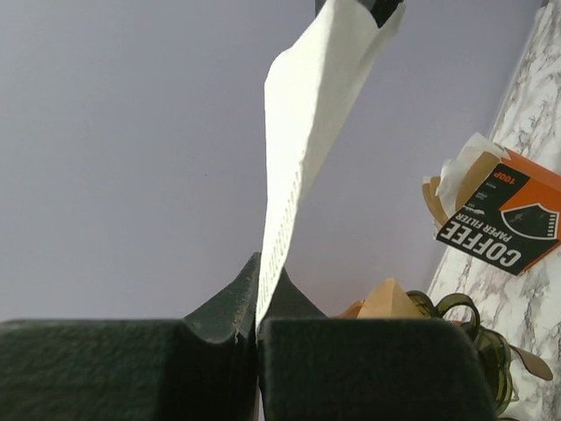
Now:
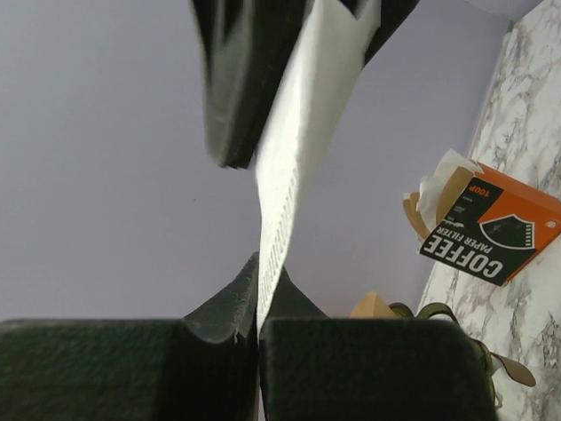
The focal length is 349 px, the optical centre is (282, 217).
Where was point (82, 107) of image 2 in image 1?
[92, 75]
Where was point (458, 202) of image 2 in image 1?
[481, 189]
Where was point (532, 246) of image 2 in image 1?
[554, 236]
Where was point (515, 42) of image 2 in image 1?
[549, 17]
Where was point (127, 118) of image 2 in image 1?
[138, 88]
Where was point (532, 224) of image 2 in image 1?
[556, 214]
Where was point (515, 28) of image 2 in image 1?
[550, 3]
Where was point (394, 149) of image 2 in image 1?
[412, 130]
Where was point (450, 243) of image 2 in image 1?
[468, 230]
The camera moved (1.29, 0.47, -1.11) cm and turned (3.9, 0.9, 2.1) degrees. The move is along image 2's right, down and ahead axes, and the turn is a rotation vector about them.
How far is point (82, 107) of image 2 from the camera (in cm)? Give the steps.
In image 1: (92, 75)
Lens distortion: small
With the camera's turn undone = (92, 75) rotated by (-3.9, -0.9, -2.1) degrees = (85, 108)
Parallax in x = 85 − 82 = 3 px, too small to triangulate
Depth by eye ≈ 64.4 cm
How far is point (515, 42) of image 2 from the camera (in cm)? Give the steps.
In image 1: (549, 17)
Lens distortion: small
With the camera's turn undone = (549, 17) rotated by (-3.9, -0.9, -2.1) degrees = (524, 41)
Parallax in x = 524 − 515 = 9 px, too small to triangulate
Depth by eye ≈ 71.5 cm
